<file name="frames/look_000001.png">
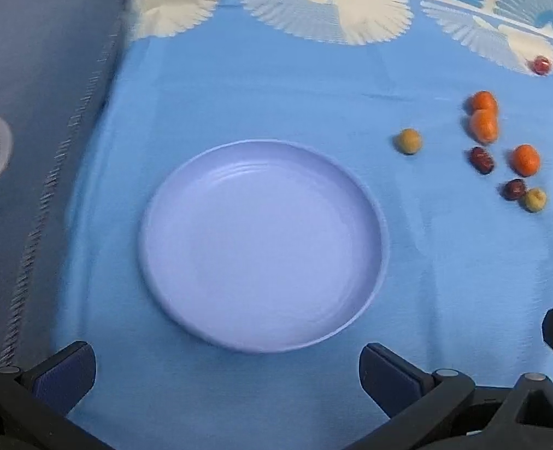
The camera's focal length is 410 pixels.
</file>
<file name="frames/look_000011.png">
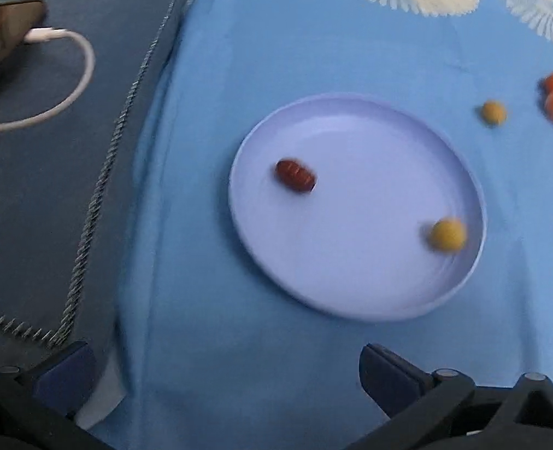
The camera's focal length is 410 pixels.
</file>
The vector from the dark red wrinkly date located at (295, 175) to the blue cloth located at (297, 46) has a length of 19.9 centimeters.
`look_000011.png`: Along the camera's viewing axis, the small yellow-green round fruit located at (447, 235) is 28.5 centimeters out.
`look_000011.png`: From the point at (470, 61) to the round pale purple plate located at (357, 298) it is 34.4 centimeters.
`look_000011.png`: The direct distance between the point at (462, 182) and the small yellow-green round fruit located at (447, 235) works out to 5.9 centimeters.
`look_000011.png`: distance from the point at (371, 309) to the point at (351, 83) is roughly 23.8 centimeters
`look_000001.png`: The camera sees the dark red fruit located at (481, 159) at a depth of 41.7 centimeters.
